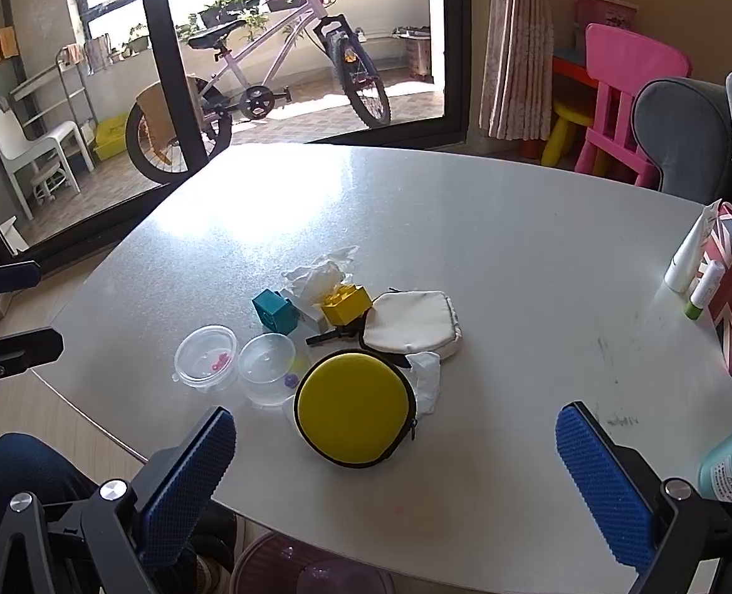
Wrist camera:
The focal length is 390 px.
Which is further into the scene, the spot at (209, 390) or the spot at (168, 519)?
=> spot at (209, 390)
How far is the spot at (466, 369) from where the picture was taken, in centimeters?
=> 29
How much depth separates the spot at (389, 265) from the spot at (479, 37), in centimeters?
=> 81
